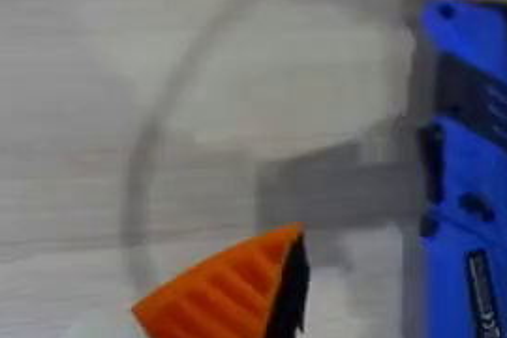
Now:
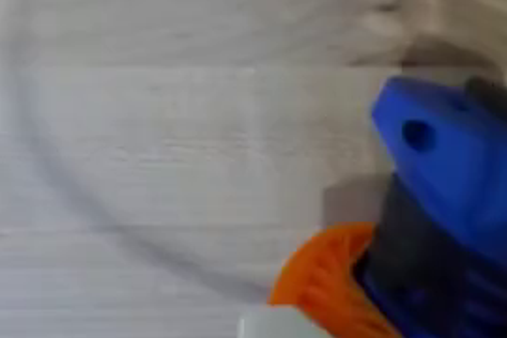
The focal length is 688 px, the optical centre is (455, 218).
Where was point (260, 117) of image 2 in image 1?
[351, 61]
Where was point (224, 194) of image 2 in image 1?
[327, 112]
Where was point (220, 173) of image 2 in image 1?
[326, 98]
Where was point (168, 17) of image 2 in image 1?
[301, 1]
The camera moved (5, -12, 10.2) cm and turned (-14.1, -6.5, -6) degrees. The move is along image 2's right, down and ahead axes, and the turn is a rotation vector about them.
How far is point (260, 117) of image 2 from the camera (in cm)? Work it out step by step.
In image 1: (351, 61)
Lens distortion: small
With the camera's turn undone = (351, 61) rotated by (14.1, 6.5, 6) degrees = (452, -136)
Shift in y = -136 - 117 = -253 px
Pixels from centre = -136 - 218 = -354 px
Depth = (focal length * move down - pixels from centre * move ahead) / shift = (688 * (-12) - (-354) * 10.2) / (-253) = (-8256 - (-3610.8)) / (-253) = -4645.2 / (-253) = 18.4 cm
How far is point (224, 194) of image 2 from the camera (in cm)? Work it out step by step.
In image 1: (327, 112)
Lens distortion: small
With the camera's turn undone = (327, 112) rotated by (14.1, 6.5, 6) degrees = (422, -79)
Shift in y = -79 - 194 = -273 px
Pixels from centre = -79 - 218 = -297 px
Depth = (focal length * move down - pixels from centre * move ahead) / shift = (688 * (-12) - (-297) * 10.2) / (-273) = (-8256 - (-3029.4)) / (-273) = -5226.6 / (-273) = 19.1 cm
